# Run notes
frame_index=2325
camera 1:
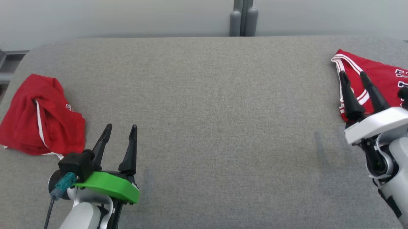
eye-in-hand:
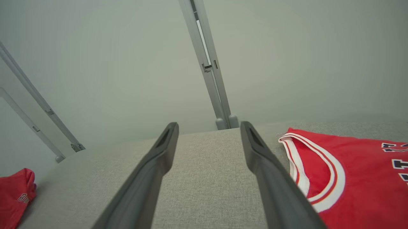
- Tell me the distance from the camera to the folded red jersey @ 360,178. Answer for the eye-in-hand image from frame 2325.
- 19 centimetres.
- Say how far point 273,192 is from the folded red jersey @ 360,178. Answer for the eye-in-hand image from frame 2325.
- 22 centimetres.
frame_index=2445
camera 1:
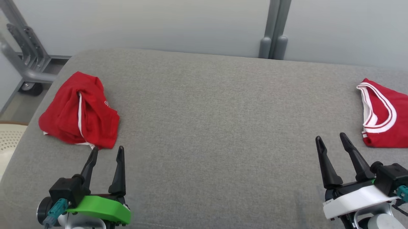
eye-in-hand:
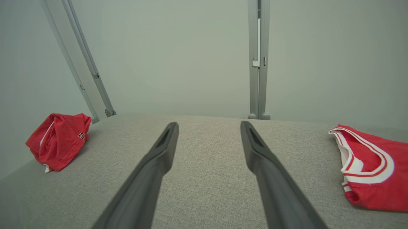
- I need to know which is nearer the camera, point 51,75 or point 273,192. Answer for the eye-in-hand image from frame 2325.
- Point 273,192.
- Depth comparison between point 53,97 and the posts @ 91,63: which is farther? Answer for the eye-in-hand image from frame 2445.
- The posts @ 91,63.
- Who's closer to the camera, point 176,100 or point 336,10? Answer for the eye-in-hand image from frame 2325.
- Point 336,10.
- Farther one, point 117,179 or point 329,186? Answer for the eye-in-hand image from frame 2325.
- Point 117,179.
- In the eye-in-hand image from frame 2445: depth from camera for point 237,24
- 59 centimetres.
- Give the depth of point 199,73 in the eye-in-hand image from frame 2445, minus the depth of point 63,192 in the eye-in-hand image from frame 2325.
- 36 centimetres.
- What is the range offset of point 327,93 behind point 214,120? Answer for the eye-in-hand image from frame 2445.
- 10 centimetres.
